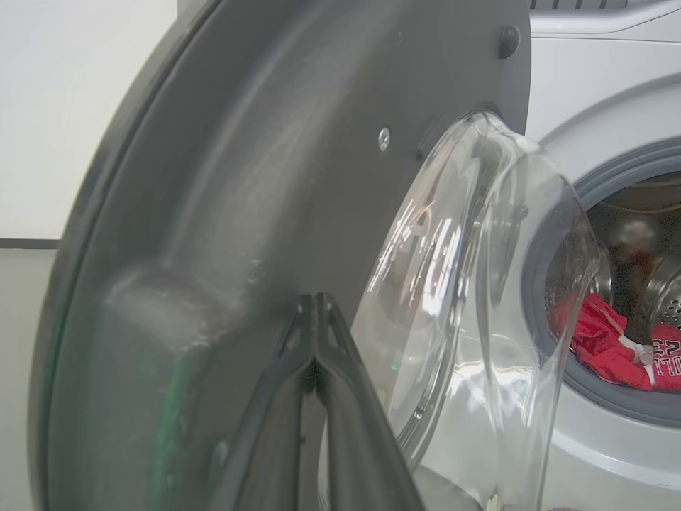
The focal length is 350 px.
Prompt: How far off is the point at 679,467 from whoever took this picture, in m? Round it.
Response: It's about 0.43 meters away.

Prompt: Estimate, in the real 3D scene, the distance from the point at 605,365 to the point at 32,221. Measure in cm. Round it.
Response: 114 centimeters

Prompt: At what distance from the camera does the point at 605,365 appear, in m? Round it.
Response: It's 0.49 meters away.

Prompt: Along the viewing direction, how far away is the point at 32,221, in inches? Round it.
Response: That's 29 inches.

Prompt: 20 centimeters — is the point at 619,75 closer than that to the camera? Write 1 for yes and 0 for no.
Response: 0

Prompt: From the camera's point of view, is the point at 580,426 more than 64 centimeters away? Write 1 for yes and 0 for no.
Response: 0

